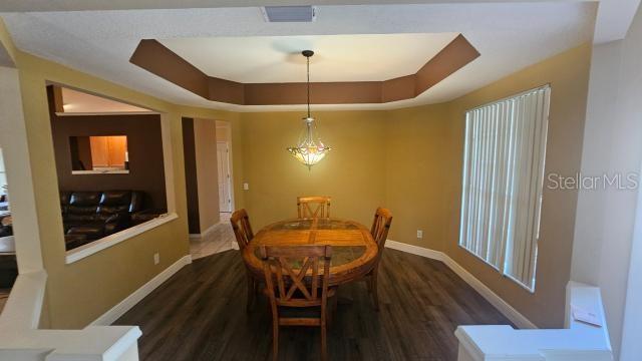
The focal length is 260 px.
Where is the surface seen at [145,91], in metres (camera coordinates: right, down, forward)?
(-1.95, -0.99, 2.91)

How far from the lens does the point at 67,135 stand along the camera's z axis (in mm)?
4898

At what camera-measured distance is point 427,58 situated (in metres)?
2.85

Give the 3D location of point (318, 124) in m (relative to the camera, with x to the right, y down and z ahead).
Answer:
(-0.04, -0.92, 4.30)

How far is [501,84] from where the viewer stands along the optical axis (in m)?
2.61

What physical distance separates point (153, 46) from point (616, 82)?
3403 millimetres

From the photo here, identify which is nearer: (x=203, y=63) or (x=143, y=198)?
(x=203, y=63)

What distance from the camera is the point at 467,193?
3.31 metres

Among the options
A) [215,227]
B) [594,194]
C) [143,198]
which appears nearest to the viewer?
[594,194]

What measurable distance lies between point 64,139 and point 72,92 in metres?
1.02

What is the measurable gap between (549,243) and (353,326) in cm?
176

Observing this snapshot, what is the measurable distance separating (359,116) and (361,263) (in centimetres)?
279

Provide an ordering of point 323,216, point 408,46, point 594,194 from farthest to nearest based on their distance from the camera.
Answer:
point 323,216 → point 408,46 → point 594,194

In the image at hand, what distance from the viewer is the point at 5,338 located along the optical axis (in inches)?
44.2

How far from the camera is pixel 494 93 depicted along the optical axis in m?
2.72

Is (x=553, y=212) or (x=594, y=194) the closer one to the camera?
(x=594, y=194)

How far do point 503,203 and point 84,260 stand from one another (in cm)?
395

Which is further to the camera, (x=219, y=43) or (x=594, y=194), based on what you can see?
(x=219, y=43)

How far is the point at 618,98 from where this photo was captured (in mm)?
1570

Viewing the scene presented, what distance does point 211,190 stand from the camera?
5.59 meters

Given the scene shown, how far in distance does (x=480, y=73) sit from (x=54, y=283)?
4.01 meters

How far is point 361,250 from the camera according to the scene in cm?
240

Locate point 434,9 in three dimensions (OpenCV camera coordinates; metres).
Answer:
(0.60, -0.90, 1.37)
